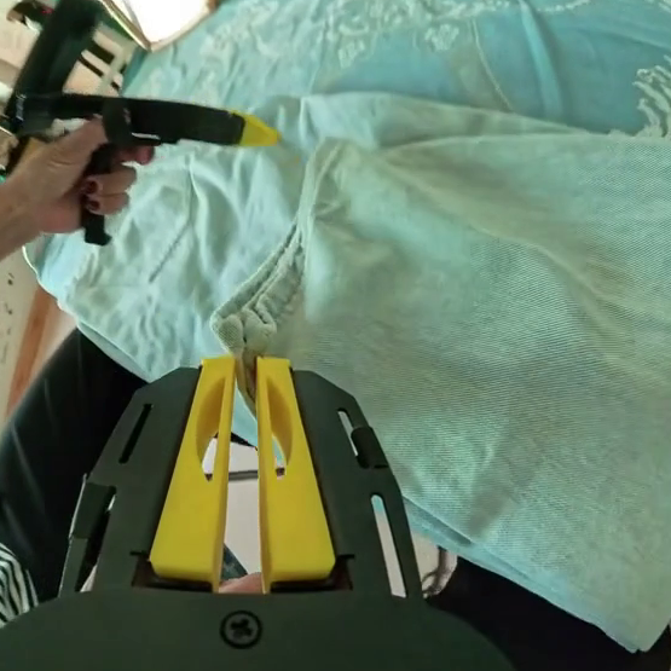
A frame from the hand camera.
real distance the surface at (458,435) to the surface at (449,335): 6.4 centimeters
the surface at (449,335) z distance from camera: 22.5 centimeters
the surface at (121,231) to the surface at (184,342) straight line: 29.1 centimeters
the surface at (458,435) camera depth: 20.2 centimeters
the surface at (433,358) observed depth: 22.4 centimeters
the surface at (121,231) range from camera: 47.3 centimeters
